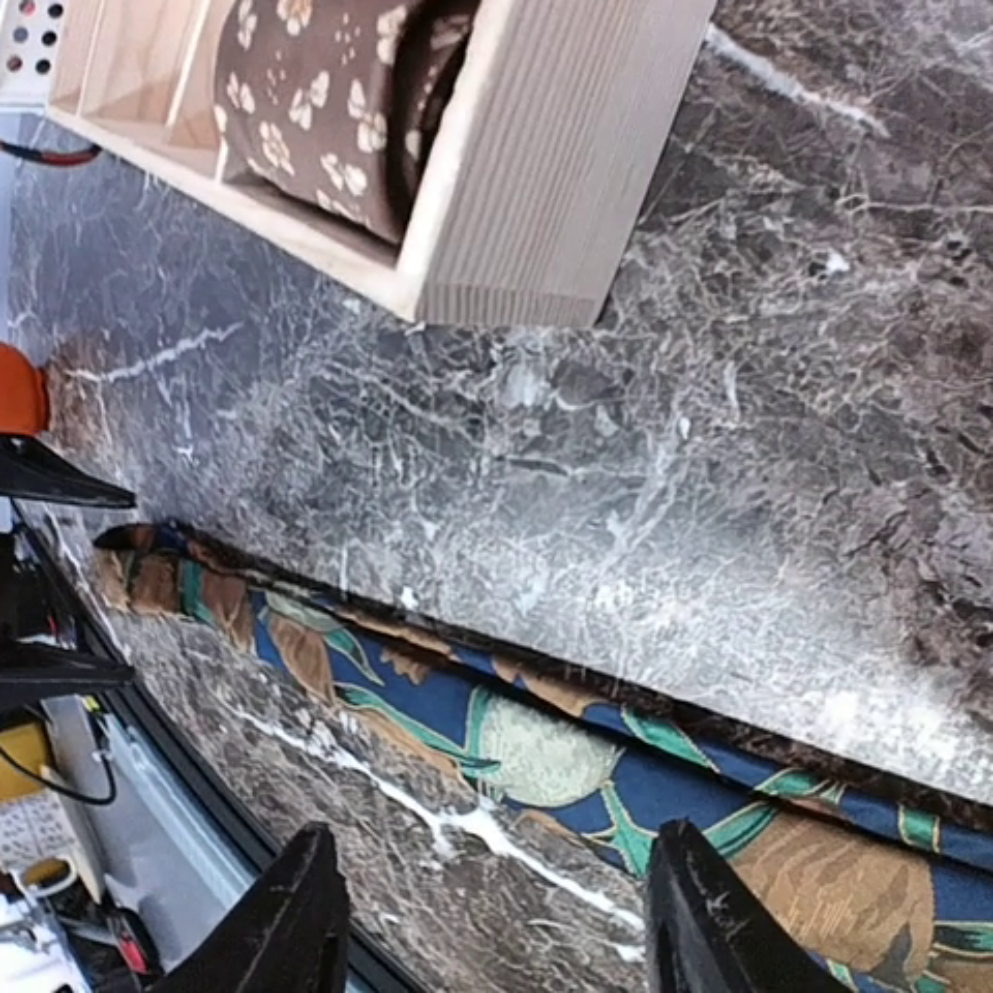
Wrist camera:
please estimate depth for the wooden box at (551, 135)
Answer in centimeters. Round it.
Approx. 11 cm.
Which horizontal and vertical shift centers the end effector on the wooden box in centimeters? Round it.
1 cm right / 10 cm up.
